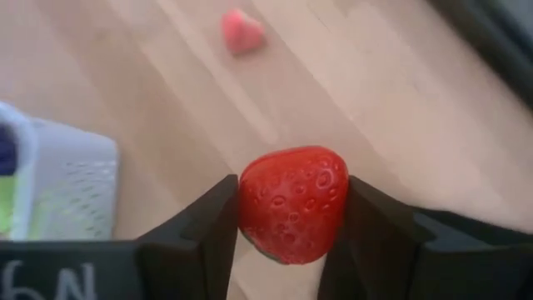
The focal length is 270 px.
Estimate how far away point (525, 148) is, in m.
0.190
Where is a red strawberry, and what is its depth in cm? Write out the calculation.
Location: (293, 188)
Endpoints: (293, 148), (293, 263)
Apparent size = 263 - 148 = 115 px
True size ~ 4.3 cm
Depth = focal length * true size / apparent size = 270 * 4.3 / 115 = 10.1 cm
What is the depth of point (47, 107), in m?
0.228
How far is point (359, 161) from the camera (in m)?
0.201
